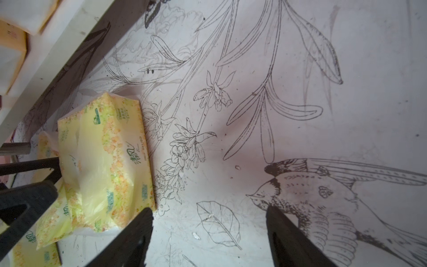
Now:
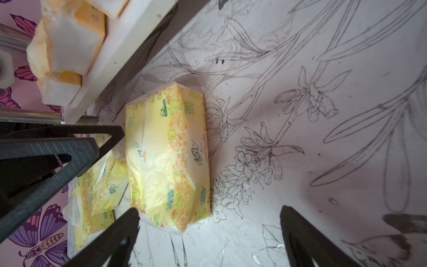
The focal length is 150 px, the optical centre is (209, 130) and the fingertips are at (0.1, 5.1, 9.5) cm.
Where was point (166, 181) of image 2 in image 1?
[105, 185]
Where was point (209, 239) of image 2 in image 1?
[157, 234]
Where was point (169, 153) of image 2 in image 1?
[105, 157]
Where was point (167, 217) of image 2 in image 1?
[108, 219]
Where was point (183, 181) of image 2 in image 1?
[121, 181]
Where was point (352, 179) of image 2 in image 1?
[246, 147]
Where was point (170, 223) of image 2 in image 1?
[111, 224]
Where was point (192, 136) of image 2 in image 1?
[127, 138]
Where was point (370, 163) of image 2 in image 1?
[253, 133]
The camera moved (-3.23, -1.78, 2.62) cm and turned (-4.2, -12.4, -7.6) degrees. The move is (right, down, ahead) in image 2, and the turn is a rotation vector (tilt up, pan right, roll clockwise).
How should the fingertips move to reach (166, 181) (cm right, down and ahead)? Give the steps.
In image 1: (105, 185)
Lens distortion: small
Corrected for the turn = (105, 185) rotated by (4.2, 12.4, 7.6) degrees = (144, 157)
Parallax in y = 157 − 181 = -24 px
Pixels from centre = 157 − 130 = 27 px
Depth = (focal length × move down − pixels from centre × move ahead) / parallax = (150 × (-1.78) − 27 × 2.62) / (-24) = (-267 − 70.74) / (-24) = -337.74 / (-24) = 14.1 cm
Right of the camera ≈ -4.1 cm
Down from the camera ≈ 4.4 cm
Offset = (right, down, depth) − fingertips = (-4.1, 4.4, 14.1) − (0.1, 5.1, 9.5) = (-4.2, -0.7, 4.6) cm
Between the fingers? no
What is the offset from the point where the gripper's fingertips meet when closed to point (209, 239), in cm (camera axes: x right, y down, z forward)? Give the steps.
In image 1: (157, 234)
Lens distortion: small
Corrected for the turn = (157, 234) rotated by (4.2, 12.4, 7.6) degrees = (182, 208)
Parallax in y = 208 − 239 = -31 px
Pixels from centre = 208 − 130 = 78 px
Depth = (focal length × move down − pixels from centre × move ahead) / parallax = (150 × (-1.78) − 78 × 2.62) / (-31) = (-267 − 204.36) / (-31) = -471.36 / (-31) = 15.2 cm
Right of the camera ≈ -0.1 cm
Down from the camera ≈ 10.3 cm
Offset = (right, down, depth) − fingertips = (-0.1, 10.3, 15.2) − (0.1, 5.1, 9.5) = (-0.2, 5.2, 5.7) cm
Between the fingers? no
